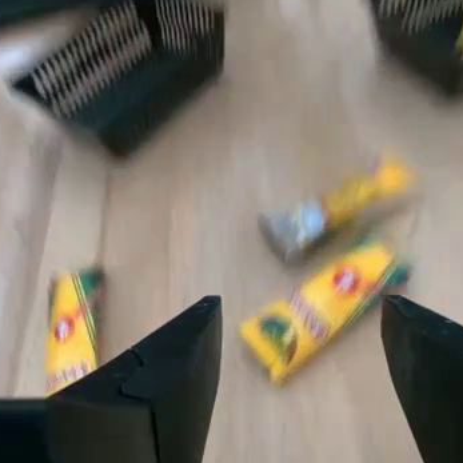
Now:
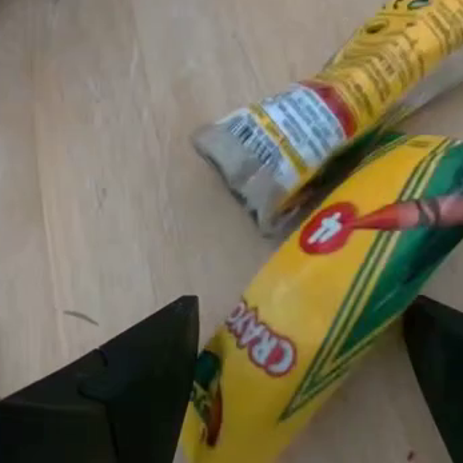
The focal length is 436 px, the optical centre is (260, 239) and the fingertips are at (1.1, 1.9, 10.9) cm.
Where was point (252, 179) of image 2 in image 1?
[285, 239]
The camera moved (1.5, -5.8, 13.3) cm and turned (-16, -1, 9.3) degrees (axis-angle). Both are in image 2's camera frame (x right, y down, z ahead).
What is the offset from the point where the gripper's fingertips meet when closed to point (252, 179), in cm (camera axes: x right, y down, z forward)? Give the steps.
Same point in image 1: (285, 239)
Lens distortion: small
With the camera's turn undone = (285, 239) rotated by (16, 1, -9.3) degrees = (283, 109)
Parallax in y = 109 - 179 = -70 px
Pixels from centre = 109 - 239 = -130 px
Depth = (focal length × move down - pixels from centre × move ahead) / parallax = (436 × (-5.8) - (-130) × 13.3) / (-70) = (-2528.8 - (-1729)) / (-70) = -799.8 / (-70) = 11.4 cm
Right of the camera = (x - centre x) × depth / focal length = (252 - 260) × 11.4 / 436 = -0.2 cm
Down from the camera = (y - centre y) × depth / focal length = (179 - 239) × 11.4 / 436 = -1.6 cm
From the fingertips = (right, down, depth) - fingertips = (-0.2, -1.6, 11.4) - (1.1, 1.9, 10.9) = (-1.3, -3.5, 0.5) cm
Would closing now pinch that exact spot? no
